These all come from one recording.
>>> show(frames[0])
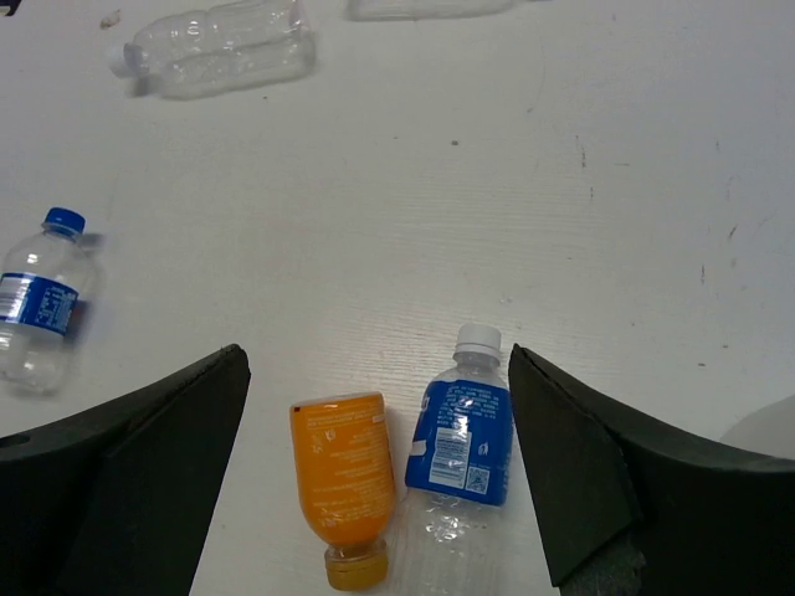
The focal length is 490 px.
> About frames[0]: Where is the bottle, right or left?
left
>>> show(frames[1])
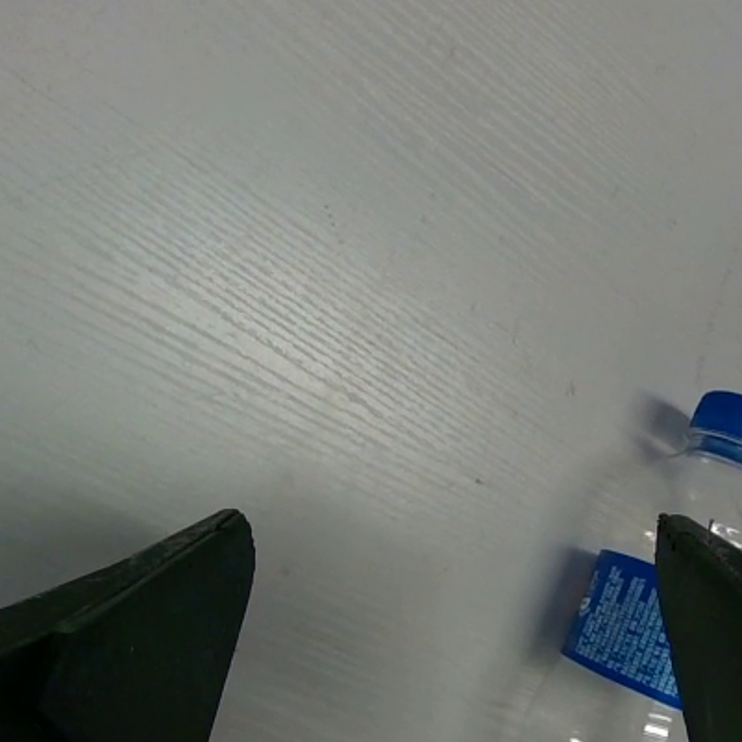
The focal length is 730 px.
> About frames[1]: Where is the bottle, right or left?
right
